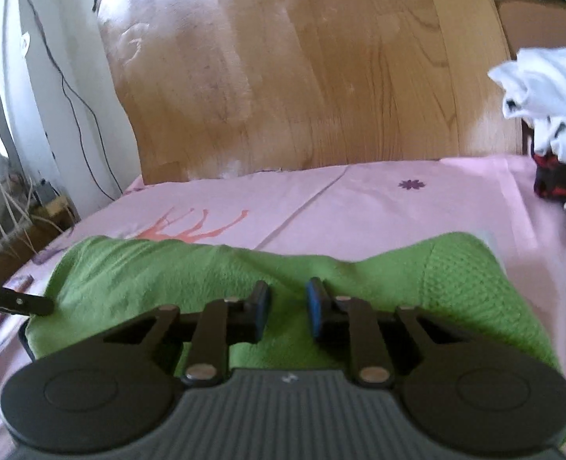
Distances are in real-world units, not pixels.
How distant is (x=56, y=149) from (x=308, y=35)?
28.54 inches

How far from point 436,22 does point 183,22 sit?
45.0 cm

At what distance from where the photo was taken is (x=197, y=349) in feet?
0.218

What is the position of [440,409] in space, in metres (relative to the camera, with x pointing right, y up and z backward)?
(0.029, -0.035, -0.043)

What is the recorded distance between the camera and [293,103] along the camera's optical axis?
0.472 m

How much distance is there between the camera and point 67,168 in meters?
0.666

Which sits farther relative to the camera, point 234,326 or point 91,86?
point 91,86

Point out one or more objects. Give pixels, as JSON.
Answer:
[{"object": "pink bedsheet", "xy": [372, 201]}]

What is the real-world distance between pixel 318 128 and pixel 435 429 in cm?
48.5

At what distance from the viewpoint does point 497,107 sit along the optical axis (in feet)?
1.028

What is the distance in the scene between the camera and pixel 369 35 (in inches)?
14.22

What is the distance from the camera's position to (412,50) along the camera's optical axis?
34.4 centimetres

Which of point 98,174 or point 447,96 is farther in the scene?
point 98,174

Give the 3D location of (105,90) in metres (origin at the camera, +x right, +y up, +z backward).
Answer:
(-0.478, 0.367, -0.621)

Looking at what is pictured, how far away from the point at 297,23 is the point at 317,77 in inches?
3.90

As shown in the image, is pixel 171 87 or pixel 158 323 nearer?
pixel 158 323

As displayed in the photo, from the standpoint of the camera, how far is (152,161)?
2.223 ft

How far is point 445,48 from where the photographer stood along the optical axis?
1.043ft
